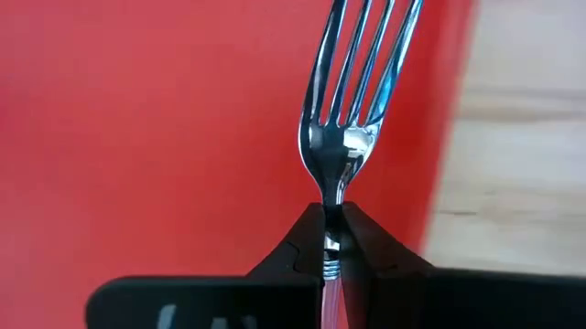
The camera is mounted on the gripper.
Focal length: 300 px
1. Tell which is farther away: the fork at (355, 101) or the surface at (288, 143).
The surface at (288, 143)
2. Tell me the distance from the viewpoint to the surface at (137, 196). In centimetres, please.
15.7 cm
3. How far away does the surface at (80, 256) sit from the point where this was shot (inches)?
6.8 in
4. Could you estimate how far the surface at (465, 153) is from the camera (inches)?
5.2 in
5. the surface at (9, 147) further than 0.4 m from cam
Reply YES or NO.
NO
